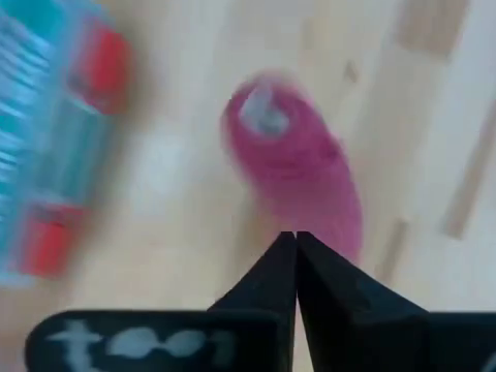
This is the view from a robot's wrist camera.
* **the magenta roll_width (millimeters):** 59
* **real length of the magenta roll (millimeters):** 133
* **the magenta roll observed depth (millimeters):** 209
